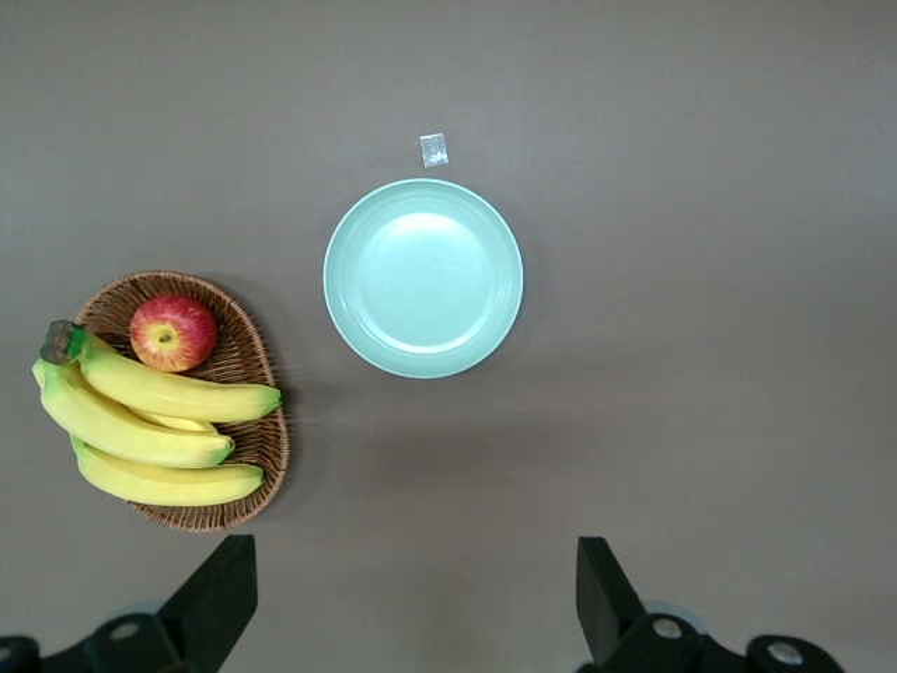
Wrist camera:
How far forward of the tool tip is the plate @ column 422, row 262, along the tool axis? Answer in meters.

0.400

